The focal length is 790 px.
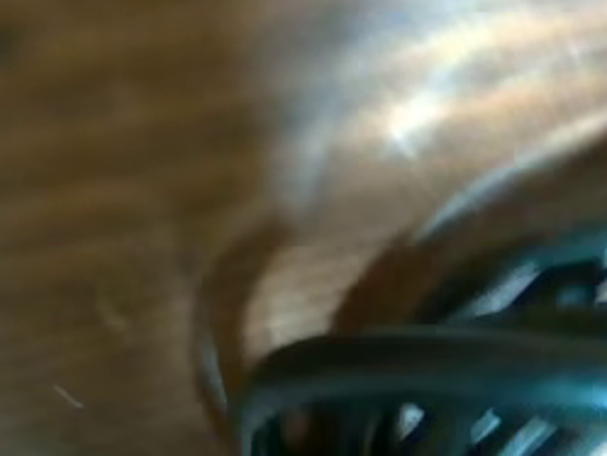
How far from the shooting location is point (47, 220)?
0.068m

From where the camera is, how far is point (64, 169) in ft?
0.218

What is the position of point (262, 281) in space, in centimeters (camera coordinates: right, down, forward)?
(-0.4, 0.5, 7.5)

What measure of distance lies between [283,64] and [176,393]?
0.035 metres

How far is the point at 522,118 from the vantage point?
0.234 feet

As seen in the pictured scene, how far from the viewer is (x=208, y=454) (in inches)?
3.32

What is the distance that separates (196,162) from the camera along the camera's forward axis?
0.223ft

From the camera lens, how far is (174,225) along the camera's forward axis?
0.070m

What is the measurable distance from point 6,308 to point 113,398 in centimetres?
1.4

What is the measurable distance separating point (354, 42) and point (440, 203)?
18 millimetres

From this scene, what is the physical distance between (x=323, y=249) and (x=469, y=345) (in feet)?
0.061

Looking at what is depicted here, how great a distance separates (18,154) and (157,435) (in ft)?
0.107

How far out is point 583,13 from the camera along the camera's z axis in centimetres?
6.7

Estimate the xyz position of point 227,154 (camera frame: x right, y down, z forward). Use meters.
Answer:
(-0.006, -0.006, 0.068)

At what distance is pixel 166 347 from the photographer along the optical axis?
0.077m

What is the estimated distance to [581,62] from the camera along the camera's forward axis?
0.228 feet

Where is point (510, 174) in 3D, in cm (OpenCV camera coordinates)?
(2.0, -0.5, 7.4)
